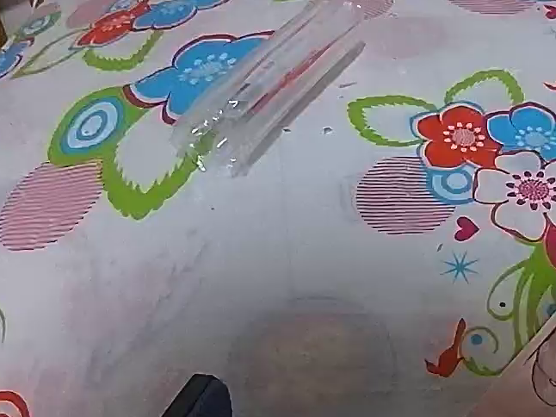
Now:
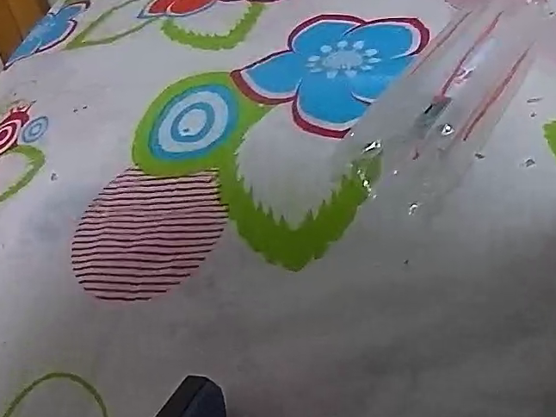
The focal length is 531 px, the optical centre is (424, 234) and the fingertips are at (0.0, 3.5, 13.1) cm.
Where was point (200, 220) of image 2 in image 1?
[85, 192]
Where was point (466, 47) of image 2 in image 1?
[275, 45]
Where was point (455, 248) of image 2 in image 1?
[250, 195]
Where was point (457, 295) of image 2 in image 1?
[242, 225]
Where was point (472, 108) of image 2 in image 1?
[266, 89]
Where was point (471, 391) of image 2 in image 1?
[235, 292]
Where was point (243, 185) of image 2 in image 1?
[117, 167]
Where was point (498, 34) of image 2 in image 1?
[306, 33]
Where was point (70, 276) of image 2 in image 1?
out of view
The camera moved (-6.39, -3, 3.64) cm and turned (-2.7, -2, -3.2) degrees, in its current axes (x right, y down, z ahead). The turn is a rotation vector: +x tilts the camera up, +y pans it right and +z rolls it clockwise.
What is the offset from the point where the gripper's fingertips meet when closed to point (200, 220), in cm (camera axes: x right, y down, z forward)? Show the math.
Match in image 1: (85, 192)
Lens distortion: too large to triangulate
Estimated depth: about 15.7 cm
Right of the camera: about -7.1 cm
Down from the camera: about -0.5 cm
Offset = (right, down, depth) - fingertips = (-7.1, -0.5, 15.7) - (0.0, 3.5, 13.1) = (-7.1, -4.0, 2.6) cm
Between the fingers? no
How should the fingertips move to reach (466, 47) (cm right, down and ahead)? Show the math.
Match in image 1: (275, 45)
Lens distortion: significant, but it mostly cancels in the depth
Corrected for the turn = (275, 45) rotated by (2.7, 2, 3.2) degrees = (304, 10)
Shift in x = 304 - 466 = -162 px
Pixels from centre = 304 - 424 = -120 px
Depth = (focal length * move right - pixels from centre * move ahead) / shift = (531 * (-6.39) - (-120) * 3.64) / (-162) = (-3393.09 - (-436.8)) / (-162) = -2956.29 / (-162) = 18.2 cm
Right of the camera: about 1.5 cm
Down from the camera: about -6.7 cm
Offset = (right, down, depth) - fingertips = (1.5, -6.7, 18.2) - (0.0, 3.5, 13.1) = (1.5, -10.2, 5.1) cm
Between the fingers? no
